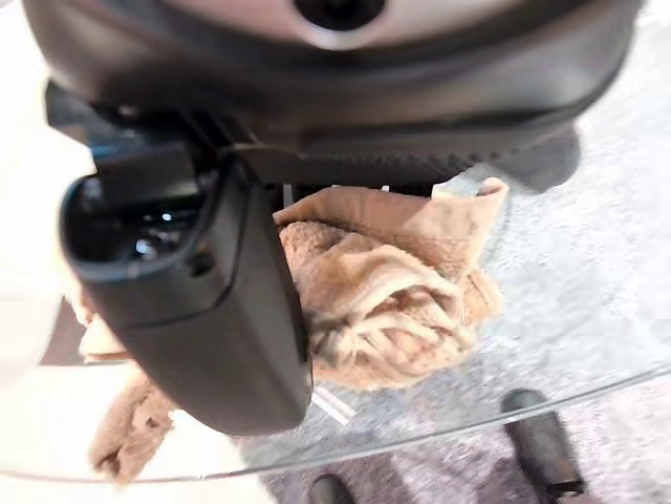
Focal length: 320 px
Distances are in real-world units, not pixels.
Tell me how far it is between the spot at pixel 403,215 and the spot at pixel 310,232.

About 29 millimetres.

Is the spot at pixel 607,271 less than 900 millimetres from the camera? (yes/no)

Yes.

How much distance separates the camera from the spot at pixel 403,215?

About 91 millimetres.

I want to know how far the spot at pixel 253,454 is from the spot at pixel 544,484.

About 442 millimetres.

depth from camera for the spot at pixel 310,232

About 100 millimetres.

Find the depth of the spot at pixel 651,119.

About 498 millimetres.

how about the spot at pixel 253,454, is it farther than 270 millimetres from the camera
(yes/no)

Yes.

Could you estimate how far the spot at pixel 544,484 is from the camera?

About 400 millimetres.

